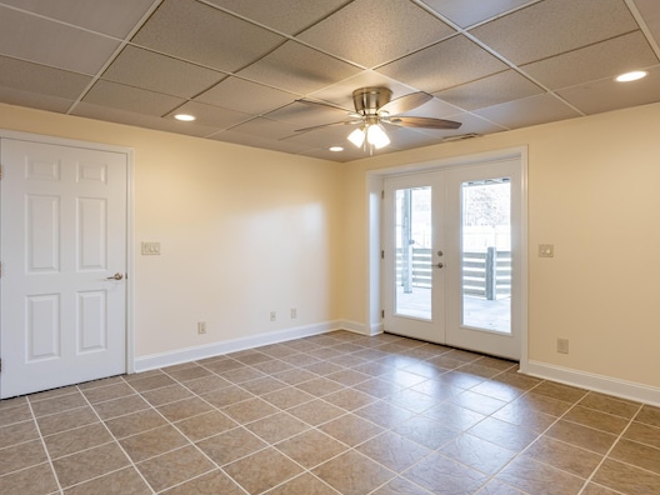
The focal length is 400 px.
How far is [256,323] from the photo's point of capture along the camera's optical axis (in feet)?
16.1

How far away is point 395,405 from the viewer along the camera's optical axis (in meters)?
3.23

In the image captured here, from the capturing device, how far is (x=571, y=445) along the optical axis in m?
2.64

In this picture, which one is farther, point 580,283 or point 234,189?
point 234,189

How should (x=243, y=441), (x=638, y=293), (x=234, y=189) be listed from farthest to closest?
(x=234, y=189)
(x=638, y=293)
(x=243, y=441)

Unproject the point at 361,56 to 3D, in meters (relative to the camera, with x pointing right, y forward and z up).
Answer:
(0.19, 2.41, 1.13)

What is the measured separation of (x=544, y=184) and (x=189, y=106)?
3325mm

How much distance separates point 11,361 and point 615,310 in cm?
513

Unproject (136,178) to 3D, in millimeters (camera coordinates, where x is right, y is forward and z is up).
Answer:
(-1918, 3950, 687)

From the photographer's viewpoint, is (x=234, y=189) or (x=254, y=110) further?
(x=234, y=189)

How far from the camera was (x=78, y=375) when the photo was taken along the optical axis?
362 centimetres

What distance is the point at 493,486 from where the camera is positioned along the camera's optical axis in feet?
7.23

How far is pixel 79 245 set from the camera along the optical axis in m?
3.62

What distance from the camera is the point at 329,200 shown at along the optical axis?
5.73 metres

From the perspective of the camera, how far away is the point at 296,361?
4.33 meters

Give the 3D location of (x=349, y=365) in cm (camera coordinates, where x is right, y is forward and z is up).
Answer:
(20, 422, -124)

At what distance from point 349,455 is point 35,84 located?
10.8 feet

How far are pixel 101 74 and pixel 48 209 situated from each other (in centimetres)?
148

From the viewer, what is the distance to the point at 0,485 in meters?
2.12

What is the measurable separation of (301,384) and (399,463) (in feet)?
4.70

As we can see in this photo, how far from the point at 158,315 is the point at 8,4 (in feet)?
9.58

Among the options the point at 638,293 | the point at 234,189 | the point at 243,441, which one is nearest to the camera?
the point at 243,441

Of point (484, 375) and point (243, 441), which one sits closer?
point (243, 441)
